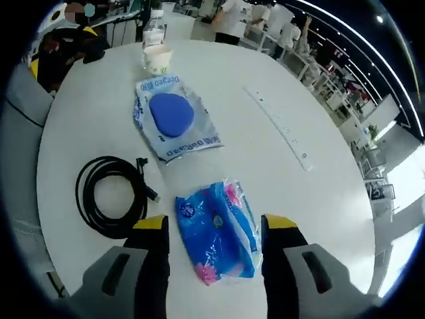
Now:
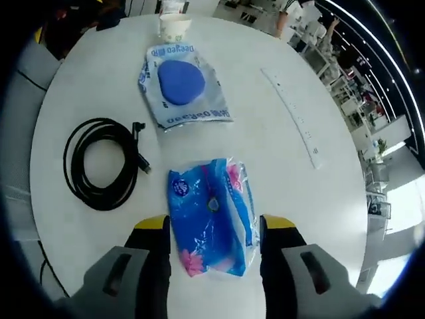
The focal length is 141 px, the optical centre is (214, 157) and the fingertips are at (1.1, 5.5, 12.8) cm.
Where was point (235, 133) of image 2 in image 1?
[227, 155]
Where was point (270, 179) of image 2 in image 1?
[266, 189]
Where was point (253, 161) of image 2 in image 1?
[247, 176]
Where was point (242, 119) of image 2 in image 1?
[232, 139]
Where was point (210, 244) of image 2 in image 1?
[220, 255]
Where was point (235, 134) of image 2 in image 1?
[228, 155]
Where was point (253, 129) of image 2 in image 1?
[243, 148]
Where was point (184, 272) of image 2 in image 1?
[200, 282]
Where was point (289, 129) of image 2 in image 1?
[277, 140]
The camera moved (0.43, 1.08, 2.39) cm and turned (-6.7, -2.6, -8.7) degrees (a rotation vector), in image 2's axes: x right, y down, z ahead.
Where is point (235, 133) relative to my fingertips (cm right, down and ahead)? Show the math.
In image 1: (227, 155)
Lens distortion: small
With the camera's turn undone = (227, 155) rotated by (6.7, 2.6, 8.7) degrees = (235, 141)
Shift in y = 141 - 133 = 8 px, too small to triangulate
Estimated depth ≈ 23.6 cm
Right of the camera = (x - centre x) · depth / focal length = (235 - 214) · 23.6 / 141 = 3.5 cm
Down from the camera = (y - centre y) · depth / focal length = (133 - 157) · 23.6 / 141 = -4.0 cm
Offset = (right, down, depth) - fingertips = (3.5, -4.0, 23.6) - (1.1, 5.5, 12.8) = (2.4, -9.5, 10.8) cm
Between the fingers? no
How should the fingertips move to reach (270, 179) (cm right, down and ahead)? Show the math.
In image 1: (266, 189)
Lens distortion: small
With the camera's turn undone = (266, 189) rotated by (6.7, 2.6, 8.7) degrees = (268, 180)
Shift in x = 268 - 270 = -2 px, too small to triangulate
Estimated depth ≈ 22.6 cm
Right of the camera ≈ 9.6 cm
Down from the camera ≈ 3.8 cm
Offset = (right, down, depth) - fingertips = (9.6, 3.8, 22.6) - (1.1, 5.5, 12.8) = (8.5, -1.7, 9.8) cm
Between the fingers? no
